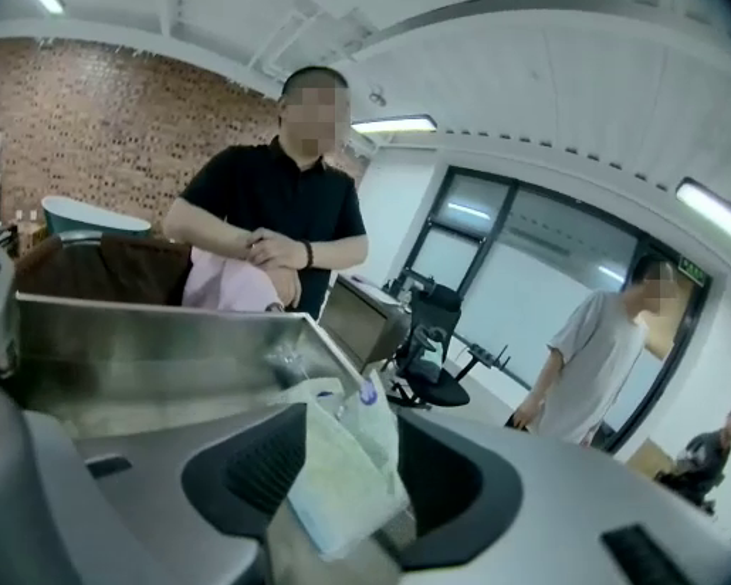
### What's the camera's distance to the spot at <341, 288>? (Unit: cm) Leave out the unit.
210.7

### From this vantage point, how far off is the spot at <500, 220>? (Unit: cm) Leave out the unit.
230.4

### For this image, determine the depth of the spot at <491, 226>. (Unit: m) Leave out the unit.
2.373

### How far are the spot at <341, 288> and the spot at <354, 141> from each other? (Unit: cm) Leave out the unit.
247.2

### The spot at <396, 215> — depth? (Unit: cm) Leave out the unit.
298.2

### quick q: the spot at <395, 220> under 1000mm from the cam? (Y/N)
N

